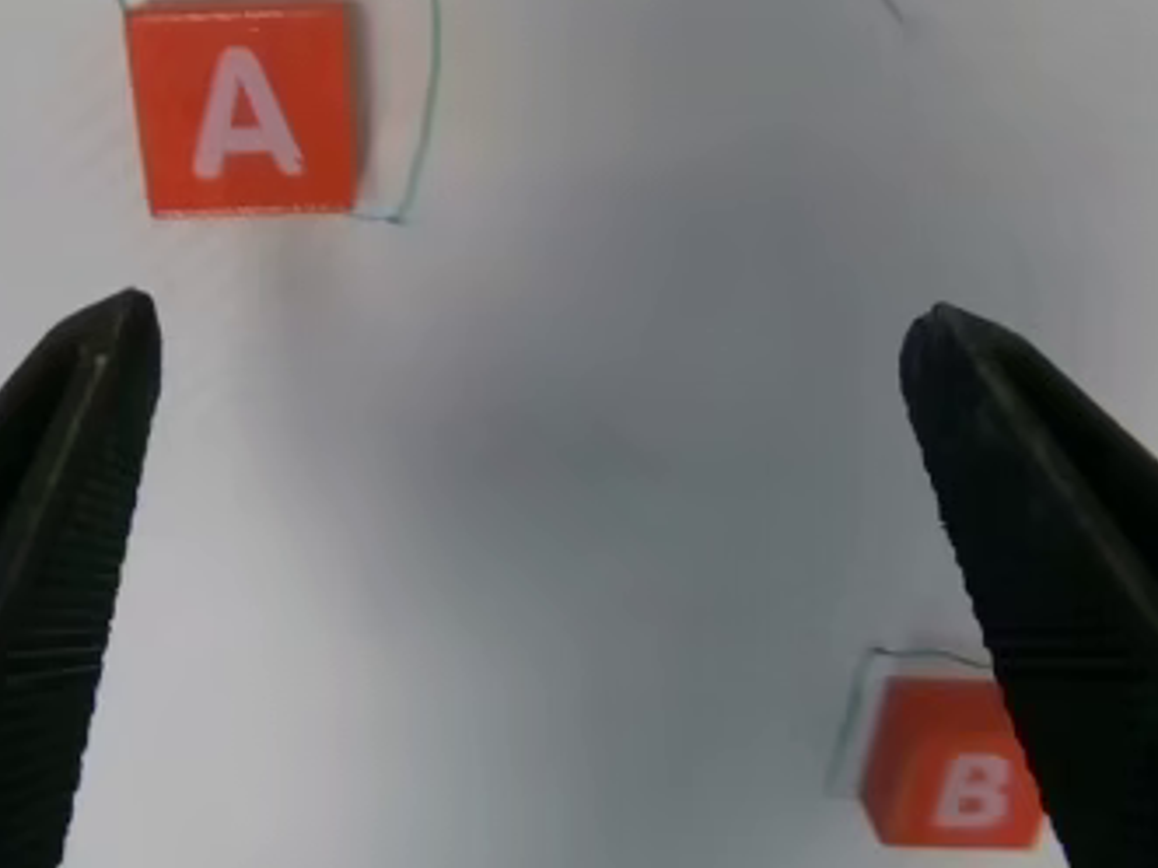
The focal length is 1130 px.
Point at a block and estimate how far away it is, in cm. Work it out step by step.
Pixel: (239, 61)
Edge pixels: (136, 110), (353, 102)
Apparent size = √((353 - 136)² + (110 - 102)²) = 217 px
Real size ≈ 3.0 cm
Distance from the camera = focal length × real size / apparent size = 1130 × 3.0 / 217 = 15.6 cm
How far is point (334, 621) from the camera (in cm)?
20.8
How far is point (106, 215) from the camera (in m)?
0.177
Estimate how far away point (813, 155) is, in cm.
17.5
